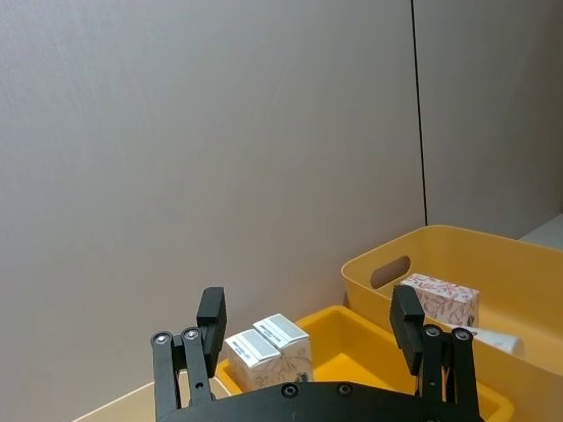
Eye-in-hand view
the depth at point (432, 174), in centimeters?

59.6 centimetres

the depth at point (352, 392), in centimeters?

12.9 centimetres

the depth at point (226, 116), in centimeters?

41.3 centimetres

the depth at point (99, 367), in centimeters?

39.0 centimetres

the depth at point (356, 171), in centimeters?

51.6 centimetres

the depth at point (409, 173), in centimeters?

56.9 centimetres

